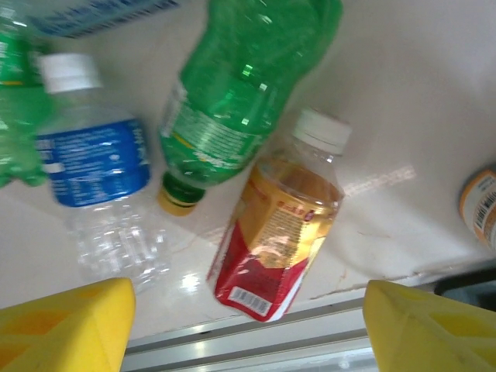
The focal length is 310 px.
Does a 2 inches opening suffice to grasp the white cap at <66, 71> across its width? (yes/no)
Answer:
Yes.
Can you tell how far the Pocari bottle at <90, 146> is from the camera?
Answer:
7 inches.
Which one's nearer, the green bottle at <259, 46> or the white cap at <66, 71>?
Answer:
The green bottle.
